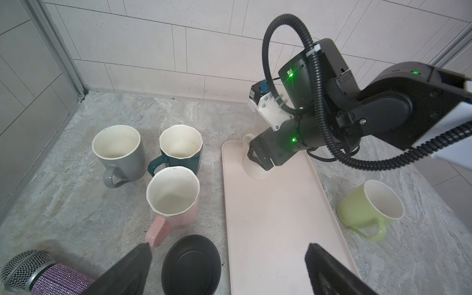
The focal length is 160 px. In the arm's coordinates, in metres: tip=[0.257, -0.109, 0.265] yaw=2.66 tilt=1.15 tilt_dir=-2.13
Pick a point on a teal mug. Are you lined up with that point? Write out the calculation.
Teal mug: pixel (181, 150)
Spot straight below the gripper: (201, 285)
Offset right in the picture ≈ -0.068 m
Offset up in the picture ≈ 0.226 m
Picture right, in the arm's axes = (cos(yaw), sin(yaw)) = (cos(2.66), sin(2.66)) = (-0.886, 0.463)
Picture up, in the arm's axes = (-sin(yaw), cos(yaw)) = (-0.463, -0.886)
Move = offset right × picture right + offset up × picture up = -0.068 × (-0.886, 0.463) + 0.226 × (-0.463, -0.886) = (-0.044, -0.232) m
New position = tip + move = (0.257, -0.109) + (-0.044, -0.232) = (0.213, -0.341) m
Length of the move = √((-0.044)² + (-0.232)²) = 0.236 m
Lined up (within 0.02 m)? 0.236 ≥ 0.02, so no
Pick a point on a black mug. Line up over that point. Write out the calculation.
Black mug: pixel (191, 263)
Spot straight below the gripper: (201, 285)
Offset right in the picture ≈ -0.021 m
Offset up in the picture ≈ 0.031 m
Picture right, in the arm's axes = (cos(yaw), sin(yaw)) = (cos(2.66), sin(2.66)) = (-0.886, 0.463)
Picture up, in the arm's axes = (-sin(yaw), cos(yaw)) = (-0.463, -0.886)
Move = offset right × picture right + offset up × picture up = -0.021 × (-0.886, 0.463) + 0.031 × (-0.463, -0.886) = (0.004, -0.037) m
New position = tip + move = (0.257, -0.109) + (0.004, -0.037) = (0.261, -0.146) m
Length of the move = √(0.004² + (-0.037)²) = 0.037 m
Lined up before moving (within 0.02 m)? 0.037 ≥ 0.02, so no
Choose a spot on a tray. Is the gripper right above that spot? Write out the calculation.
Tray: pixel (268, 230)
Spot straight below the gripper: (201, 285)
Offset right in the picture ≈ 0.139 m
Offset up in the picture ≈ 0.092 m
Picture right, in the arm's axes = (cos(yaw), sin(yaw)) = (cos(2.66), sin(2.66)) = (-0.886, 0.463)
Picture up, in the arm's axes = (-sin(yaw), cos(yaw)) = (-0.463, -0.886)
Move = offset right × picture right + offset up × picture up = 0.139 × (-0.886, 0.463) + 0.092 × (-0.463, -0.886) = (-0.166, -0.017) m
New position = tip + move = (0.257, -0.109) + (-0.166, -0.017) = (0.091, -0.126) m
Length of the move = √((-0.166)² + (-0.017)²) = 0.167 m
Lined up (within 0.02 m)? 0.167 ≥ 0.02, so no
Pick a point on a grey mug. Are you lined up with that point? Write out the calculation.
Grey mug: pixel (116, 150)
Spot straight below the gripper: (201, 285)
Offset right in the picture ≈ -0.203 m
Offset up in the picture ≈ 0.216 m
Picture right, in the arm's axes = (cos(yaw), sin(yaw)) = (cos(2.66), sin(2.66)) = (-0.886, 0.463)
Picture up, in the arm's axes = (-sin(yaw), cos(yaw)) = (-0.463, -0.886)
Move = offset right × picture right + offset up × picture up = -0.203 × (-0.886, 0.463) + 0.216 × (-0.463, -0.886) = (0.080, -0.285) m
New position = tip + move = (0.257, -0.109) + (0.080, -0.285) = (0.337, -0.394) m
Length of the move = √(0.080² + (-0.285)²) = 0.296 m
Lined up (within 0.02 m)? 0.296 ≥ 0.02, so no
